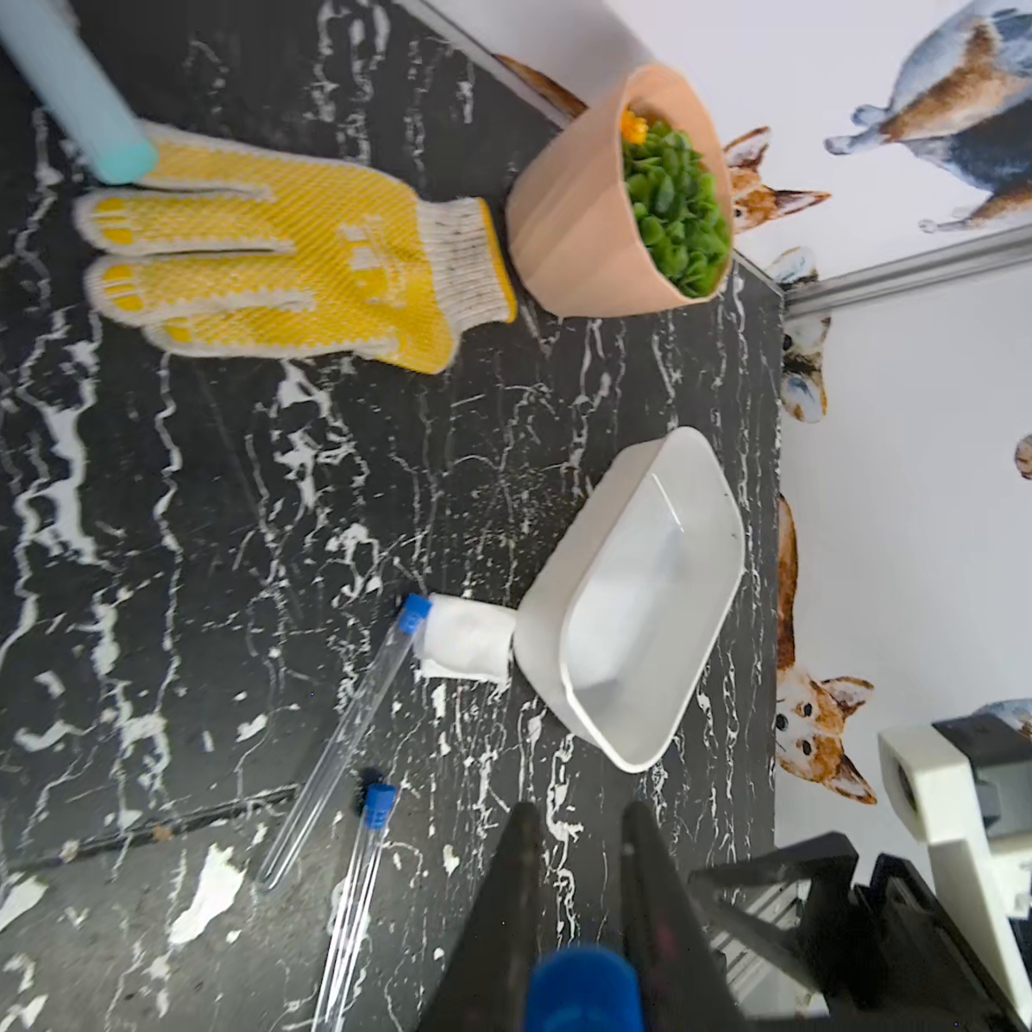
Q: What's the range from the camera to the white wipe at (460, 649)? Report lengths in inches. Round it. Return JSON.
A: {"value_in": 15}
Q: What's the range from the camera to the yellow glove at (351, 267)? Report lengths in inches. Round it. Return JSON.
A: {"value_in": 13}
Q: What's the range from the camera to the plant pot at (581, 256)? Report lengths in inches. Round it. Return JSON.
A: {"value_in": 15}
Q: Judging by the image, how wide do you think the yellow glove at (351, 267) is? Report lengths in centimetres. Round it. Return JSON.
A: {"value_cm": 11}
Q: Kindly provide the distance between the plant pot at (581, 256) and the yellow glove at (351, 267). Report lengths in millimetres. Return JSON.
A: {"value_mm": 140}
